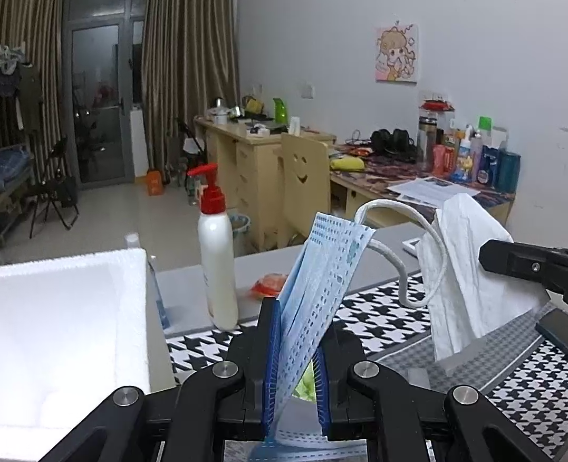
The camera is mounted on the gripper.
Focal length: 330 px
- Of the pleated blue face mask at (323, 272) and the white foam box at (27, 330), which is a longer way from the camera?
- The farther one is the white foam box.
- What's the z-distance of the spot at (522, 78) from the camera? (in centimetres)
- Depth: 86cm.
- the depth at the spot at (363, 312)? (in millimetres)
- 426mm or so.
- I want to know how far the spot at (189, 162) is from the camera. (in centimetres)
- Its depth is about 312cm.
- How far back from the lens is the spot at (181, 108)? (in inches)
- Its depth is about 137in.
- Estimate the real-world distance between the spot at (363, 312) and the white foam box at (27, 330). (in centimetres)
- Close to 40cm.
